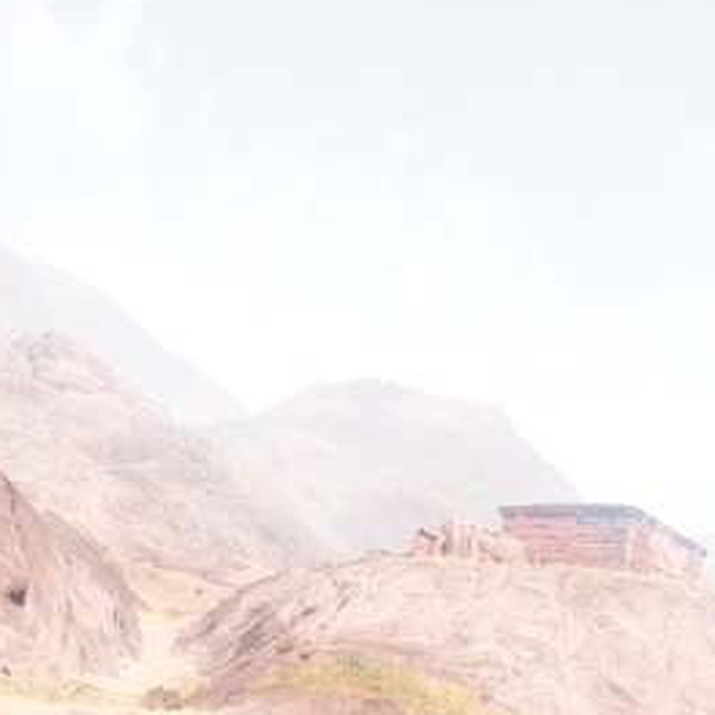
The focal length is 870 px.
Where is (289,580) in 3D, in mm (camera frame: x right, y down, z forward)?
(-3083, 10140, 37943)

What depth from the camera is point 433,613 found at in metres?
31.4

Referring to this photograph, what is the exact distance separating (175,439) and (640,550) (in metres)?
35.3

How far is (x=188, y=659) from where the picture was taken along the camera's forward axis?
112ft

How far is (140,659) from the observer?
32.8 m

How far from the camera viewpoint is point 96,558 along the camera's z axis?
44.3 meters

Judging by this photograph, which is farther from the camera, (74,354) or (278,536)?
(74,354)

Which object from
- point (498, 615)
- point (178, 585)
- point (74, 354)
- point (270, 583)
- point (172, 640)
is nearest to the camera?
point (498, 615)

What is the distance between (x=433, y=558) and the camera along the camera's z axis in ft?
120

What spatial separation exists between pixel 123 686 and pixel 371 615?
9634 mm

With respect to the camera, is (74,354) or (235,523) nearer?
(235,523)

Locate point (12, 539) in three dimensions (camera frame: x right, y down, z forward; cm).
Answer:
(-1225, 645, 2885)

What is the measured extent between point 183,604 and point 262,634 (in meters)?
13.8

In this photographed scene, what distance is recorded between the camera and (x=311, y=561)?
70.5 meters

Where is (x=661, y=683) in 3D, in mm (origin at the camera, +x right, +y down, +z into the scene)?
(9851, 10844, 28670)

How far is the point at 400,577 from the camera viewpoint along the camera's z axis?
34.7 meters

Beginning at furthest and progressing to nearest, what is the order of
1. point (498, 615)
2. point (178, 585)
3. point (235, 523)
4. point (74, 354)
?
point (74, 354)
point (235, 523)
point (178, 585)
point (498, 615)

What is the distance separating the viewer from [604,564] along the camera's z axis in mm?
49240

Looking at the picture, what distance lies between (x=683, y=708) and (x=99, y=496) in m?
41.8

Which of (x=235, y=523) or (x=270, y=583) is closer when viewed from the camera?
(x=270, y=583)

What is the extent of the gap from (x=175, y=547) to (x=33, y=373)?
22628 millimetres

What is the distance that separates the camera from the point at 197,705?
24.2 m

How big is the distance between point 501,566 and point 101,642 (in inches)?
628
